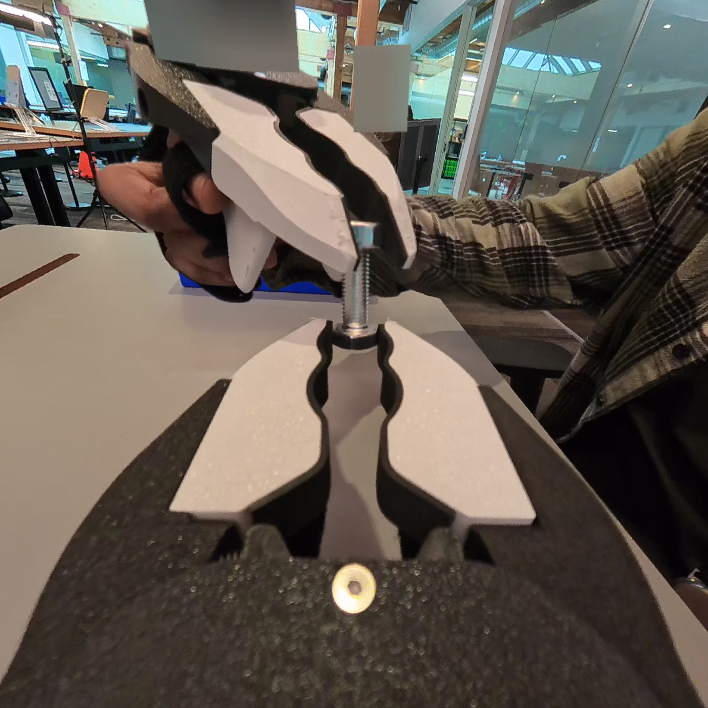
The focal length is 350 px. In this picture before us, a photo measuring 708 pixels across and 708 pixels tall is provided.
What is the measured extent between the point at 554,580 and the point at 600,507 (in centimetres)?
1.9

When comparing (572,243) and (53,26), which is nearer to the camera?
(572,243)

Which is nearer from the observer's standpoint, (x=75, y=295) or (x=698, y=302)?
(x=698, y=302)

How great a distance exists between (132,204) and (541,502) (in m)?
0.19

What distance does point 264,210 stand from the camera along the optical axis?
0.10 meters

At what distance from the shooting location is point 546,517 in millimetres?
63

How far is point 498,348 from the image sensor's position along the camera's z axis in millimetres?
540

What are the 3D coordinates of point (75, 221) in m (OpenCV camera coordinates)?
(-2.515, -1.211, 3.169)

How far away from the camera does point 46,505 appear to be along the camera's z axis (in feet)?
0.70

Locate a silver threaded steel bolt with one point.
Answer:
(359,277)

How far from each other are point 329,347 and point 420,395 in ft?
0.13

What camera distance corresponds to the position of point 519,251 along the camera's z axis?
33.7 cm

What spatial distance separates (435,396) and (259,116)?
0.370 ft

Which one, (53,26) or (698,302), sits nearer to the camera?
(698,302)

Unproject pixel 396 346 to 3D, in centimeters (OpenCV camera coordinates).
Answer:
(1.4, -0.3, 11.0)

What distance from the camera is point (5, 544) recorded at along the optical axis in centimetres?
19.3

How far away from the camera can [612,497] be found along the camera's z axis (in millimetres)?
326

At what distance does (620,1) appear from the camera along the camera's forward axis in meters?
2.61

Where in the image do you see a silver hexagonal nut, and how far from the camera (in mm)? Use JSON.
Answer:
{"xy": [355, 335], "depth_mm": 126}
